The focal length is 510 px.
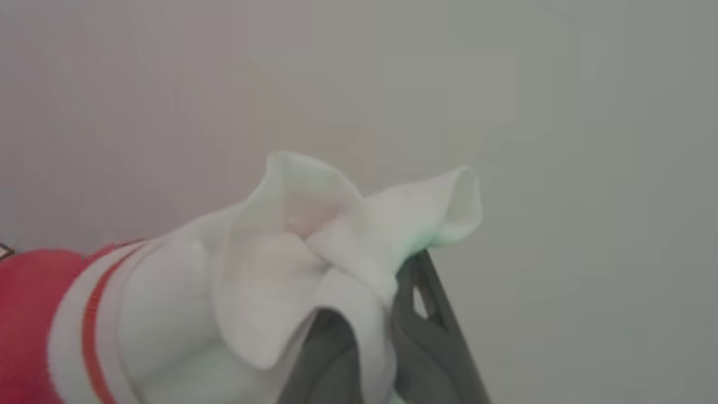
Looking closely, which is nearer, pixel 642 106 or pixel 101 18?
pixel 642 106

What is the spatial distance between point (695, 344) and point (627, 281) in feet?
0.172

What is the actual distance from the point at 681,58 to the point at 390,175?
0.417 ft

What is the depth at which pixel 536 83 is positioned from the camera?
20.5 cm

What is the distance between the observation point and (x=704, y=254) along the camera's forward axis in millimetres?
224

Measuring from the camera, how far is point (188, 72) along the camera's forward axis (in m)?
0.247

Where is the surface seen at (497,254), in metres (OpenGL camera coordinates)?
(0.067, -0.025, -0.247)

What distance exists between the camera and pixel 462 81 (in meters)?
0.211

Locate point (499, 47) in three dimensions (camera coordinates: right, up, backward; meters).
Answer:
(0.057, 0.062, -0.201)

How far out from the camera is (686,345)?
0.251 meters

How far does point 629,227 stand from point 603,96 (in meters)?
0.063

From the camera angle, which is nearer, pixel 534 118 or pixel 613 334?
pixel 534 118

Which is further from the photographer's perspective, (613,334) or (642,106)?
(613,334)

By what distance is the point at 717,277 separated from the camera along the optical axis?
0.750 ft

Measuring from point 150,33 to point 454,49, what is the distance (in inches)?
5.57

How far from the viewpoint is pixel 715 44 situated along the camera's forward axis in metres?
0.184

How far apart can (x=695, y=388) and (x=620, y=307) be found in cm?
7.2

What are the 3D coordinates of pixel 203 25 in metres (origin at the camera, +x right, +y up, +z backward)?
(-0.068, 0.078, -0.226)

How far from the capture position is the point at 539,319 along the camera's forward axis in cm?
26.1

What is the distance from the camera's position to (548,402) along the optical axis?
0.297 m
